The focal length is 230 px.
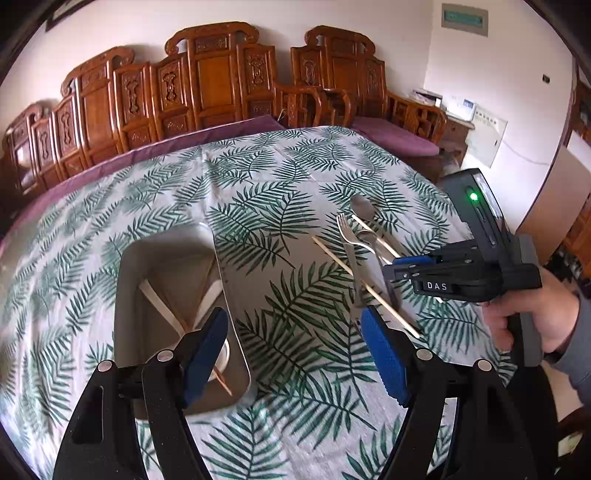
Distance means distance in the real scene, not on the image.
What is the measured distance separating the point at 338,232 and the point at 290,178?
0.169 meters

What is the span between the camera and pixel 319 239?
32.3 centimetres

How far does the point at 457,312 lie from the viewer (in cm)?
24.2

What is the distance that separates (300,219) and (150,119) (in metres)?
1.152

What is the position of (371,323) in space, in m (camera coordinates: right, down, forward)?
(0.038, 0.036, 0.104)

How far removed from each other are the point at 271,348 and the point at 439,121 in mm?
1414

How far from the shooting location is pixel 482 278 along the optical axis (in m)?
0.127

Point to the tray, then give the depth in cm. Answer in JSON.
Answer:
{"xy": [127, 295], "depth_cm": 20.2}

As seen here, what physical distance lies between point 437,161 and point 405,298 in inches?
46.73

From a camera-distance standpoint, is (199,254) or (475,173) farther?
(199,254)

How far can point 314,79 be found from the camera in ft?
3.565

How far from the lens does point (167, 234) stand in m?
0.250

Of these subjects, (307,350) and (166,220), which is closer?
(307,350)

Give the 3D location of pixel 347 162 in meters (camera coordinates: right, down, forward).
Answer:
(0.123, -0.213, 0.505)

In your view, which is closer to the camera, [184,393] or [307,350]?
[184,393]

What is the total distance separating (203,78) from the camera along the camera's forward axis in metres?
0.880

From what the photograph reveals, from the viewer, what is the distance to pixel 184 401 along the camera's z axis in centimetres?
6.0

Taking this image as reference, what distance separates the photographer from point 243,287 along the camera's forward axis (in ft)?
0.861
